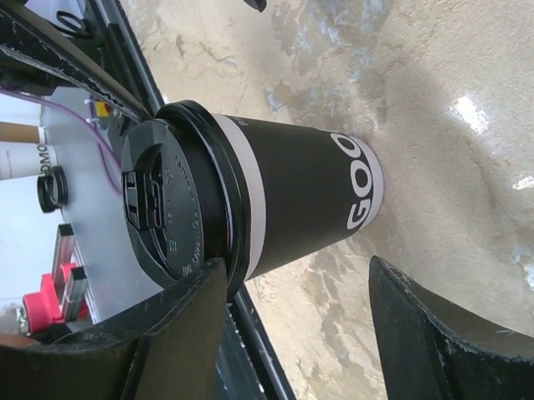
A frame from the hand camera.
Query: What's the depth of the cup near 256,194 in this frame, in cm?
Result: 15.0 cm
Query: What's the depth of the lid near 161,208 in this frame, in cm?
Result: 16.9 cm
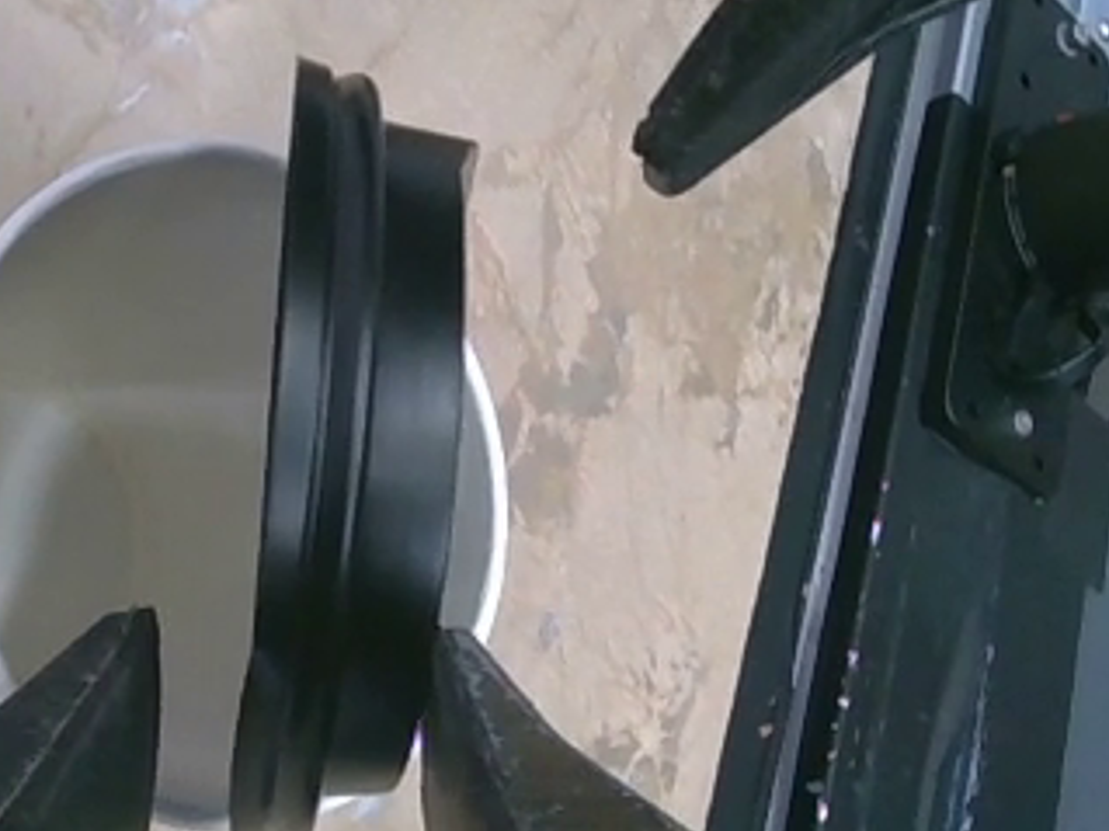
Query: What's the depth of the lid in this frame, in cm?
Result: 13.4 cm
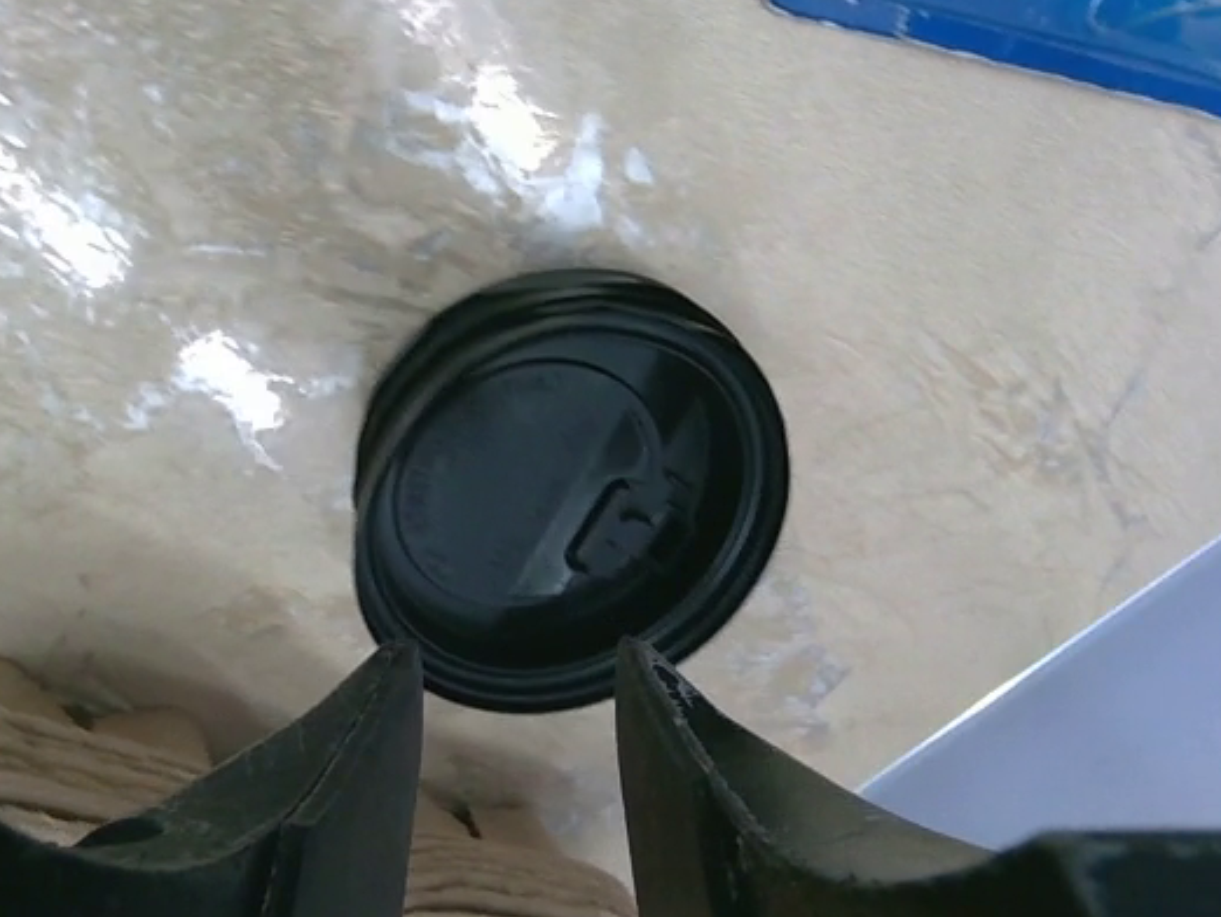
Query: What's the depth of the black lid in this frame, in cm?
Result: 18.9 cm
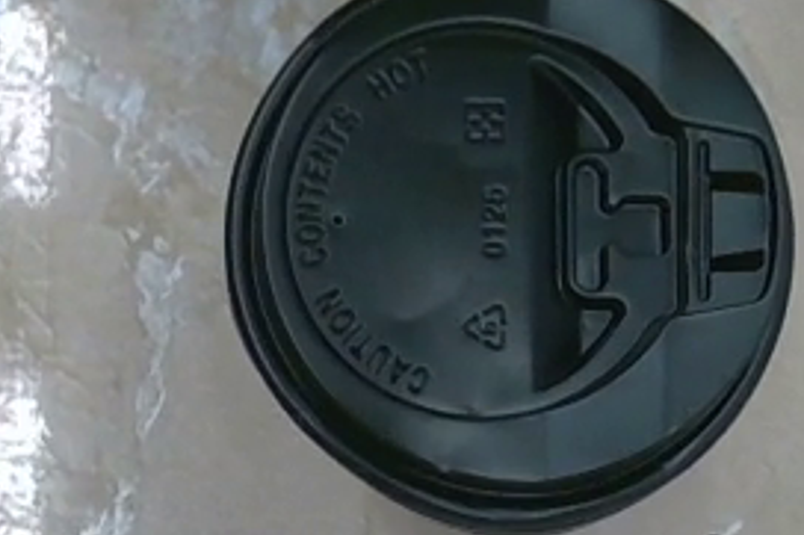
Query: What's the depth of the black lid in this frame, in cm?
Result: 17.4 cm
